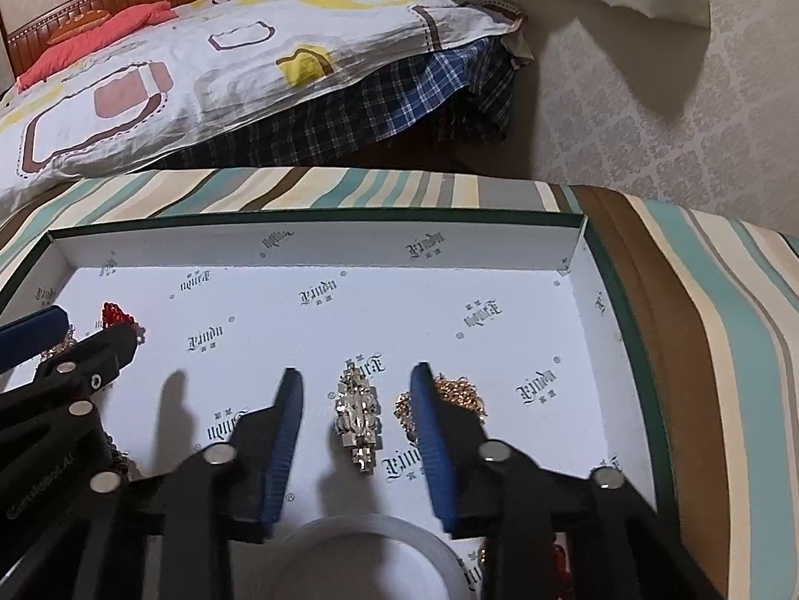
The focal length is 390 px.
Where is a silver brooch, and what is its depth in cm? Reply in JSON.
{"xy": [358, 411], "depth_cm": 14.0}
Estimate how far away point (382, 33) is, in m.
0.534
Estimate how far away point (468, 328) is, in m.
0.165
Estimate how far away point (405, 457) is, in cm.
13.0
